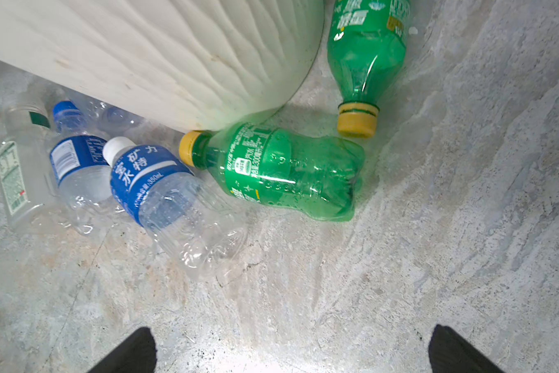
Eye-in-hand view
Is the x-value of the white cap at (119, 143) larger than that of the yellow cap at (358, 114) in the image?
No.
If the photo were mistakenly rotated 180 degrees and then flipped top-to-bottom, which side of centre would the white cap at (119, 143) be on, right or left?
Right.
